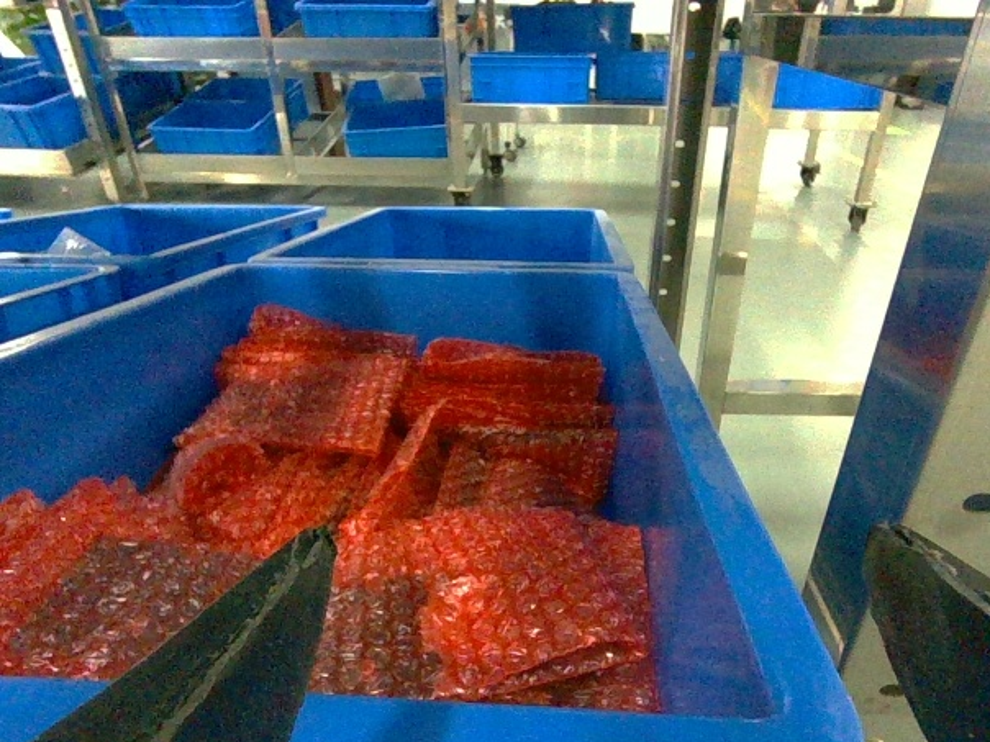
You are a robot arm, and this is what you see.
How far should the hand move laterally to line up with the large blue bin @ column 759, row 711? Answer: 3.9 cm right
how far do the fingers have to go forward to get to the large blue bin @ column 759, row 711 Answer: approximately 1.2 cm
